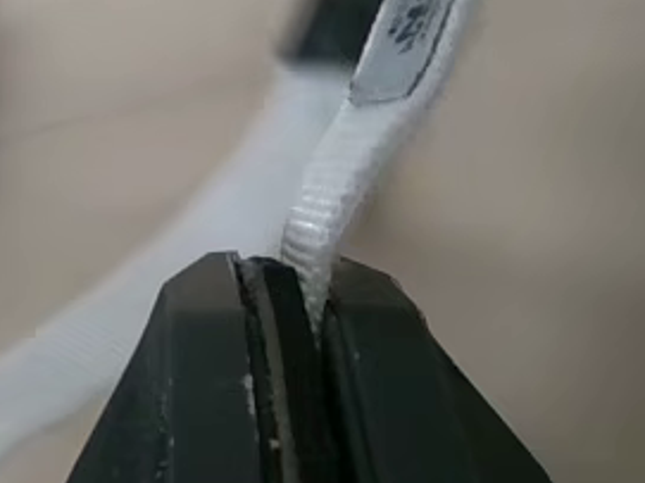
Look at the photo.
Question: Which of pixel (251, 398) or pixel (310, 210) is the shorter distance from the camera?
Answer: pixel (251, 398)

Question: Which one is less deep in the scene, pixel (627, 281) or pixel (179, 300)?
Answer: pixel (179, 300)

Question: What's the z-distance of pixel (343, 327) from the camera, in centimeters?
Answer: 7.5 cm

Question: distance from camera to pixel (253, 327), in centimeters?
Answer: 7.5 cm

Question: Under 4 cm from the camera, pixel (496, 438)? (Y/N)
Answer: N

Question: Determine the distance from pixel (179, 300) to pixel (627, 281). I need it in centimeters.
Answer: 5.8 cm

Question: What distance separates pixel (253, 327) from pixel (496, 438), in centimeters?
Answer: 2.0 cm

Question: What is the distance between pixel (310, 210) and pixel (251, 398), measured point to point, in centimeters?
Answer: 2.5 cm

